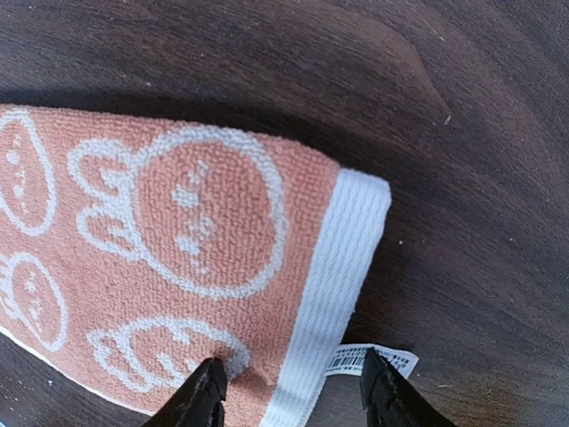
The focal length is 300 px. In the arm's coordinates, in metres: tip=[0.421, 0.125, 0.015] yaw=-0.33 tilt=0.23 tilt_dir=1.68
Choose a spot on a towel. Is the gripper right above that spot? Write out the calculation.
Towel: pixel (166, 245)
Going straight down, the gripper lands at: (293, 373)
Offset right in the image ≈ -0.034 m
Offset up in the image ≈ 0.047 m
Image right, in the arm's axes = (cos(yaw), sin(yaw)) = (cos(-0.33), sin(-0.33)) = (0.946, -0.324)
Image up, in the arm's axes = (-sin(yaw), cos(yaw)) = (0.324, 0.946)
Move = offset right × image right + offset up × image up = -0.034 × (0.946, -0.324) + 0.047 × (0.324, 0.946) = (-0.017, 0.055) m
Target = tip + move = (0.421, 0.125) + (-0.017, 0.055) = (0.404, 0.180) m
Length of the move = √((-0.017)² + 0.055²) = 0.058 m
Lined up (within 0.02 m)? 0.058 ≥ 0.02, so no
